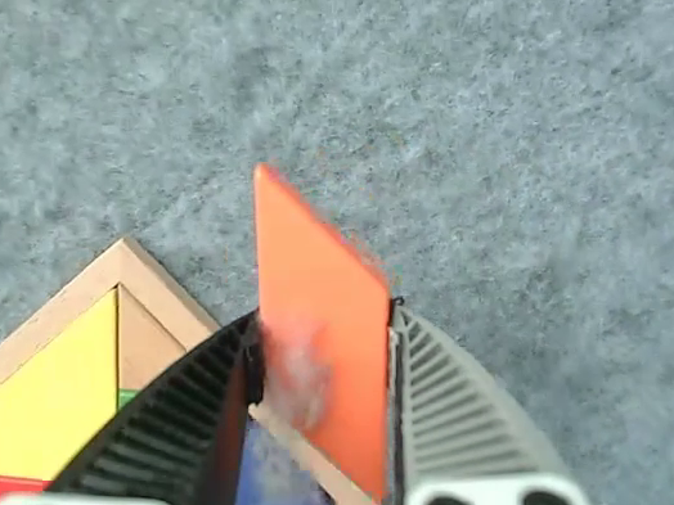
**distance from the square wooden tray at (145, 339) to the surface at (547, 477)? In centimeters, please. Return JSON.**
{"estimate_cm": 12.7}

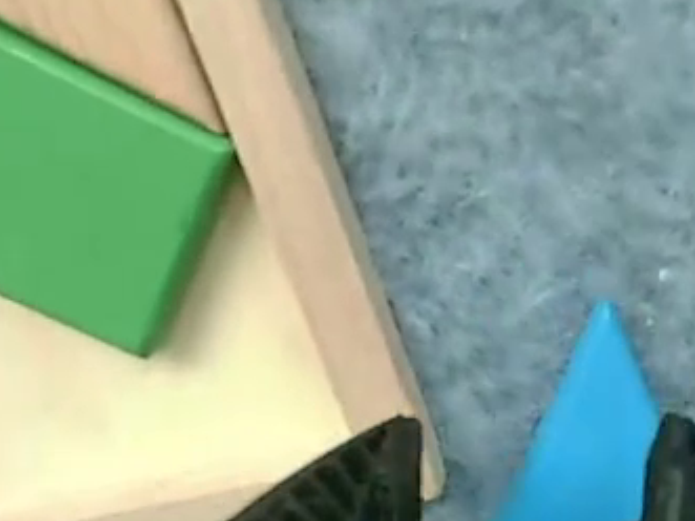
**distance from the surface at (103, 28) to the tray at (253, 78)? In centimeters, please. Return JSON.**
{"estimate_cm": 1.9}

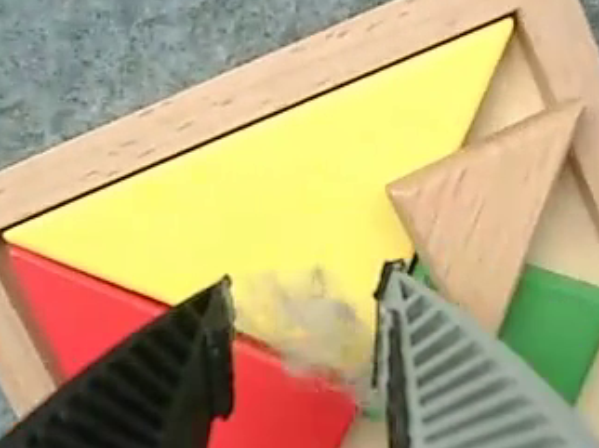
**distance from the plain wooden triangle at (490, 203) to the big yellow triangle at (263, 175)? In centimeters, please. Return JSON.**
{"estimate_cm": 3.8}

